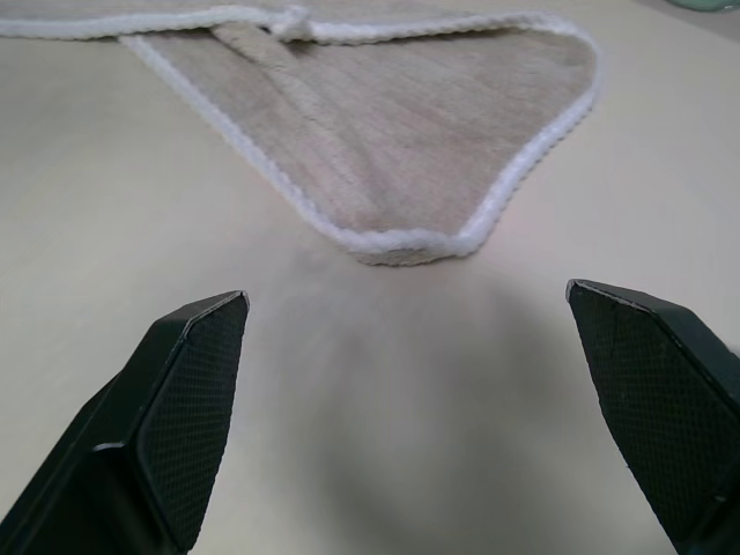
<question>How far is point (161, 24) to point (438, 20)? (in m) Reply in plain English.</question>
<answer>Between point (161, 24) and point (438, 20), the distance is 0.167 meters.</answer>
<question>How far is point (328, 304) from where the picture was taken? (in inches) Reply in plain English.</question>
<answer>Along the camera's viewing axis, point (328, 304) is 6.5 inches out.</answer>
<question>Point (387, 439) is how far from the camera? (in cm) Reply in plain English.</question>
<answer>Point (387, 439) has a depth from the camera of 13.8 centimeters.</answer>
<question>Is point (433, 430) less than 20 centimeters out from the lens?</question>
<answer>Yes.</answer>
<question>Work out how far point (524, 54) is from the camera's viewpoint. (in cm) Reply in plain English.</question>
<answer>Point (524, 54) lies at roughly 28.8 centimeters from the camera.</answer>
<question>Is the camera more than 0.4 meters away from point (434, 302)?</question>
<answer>No.</answer>
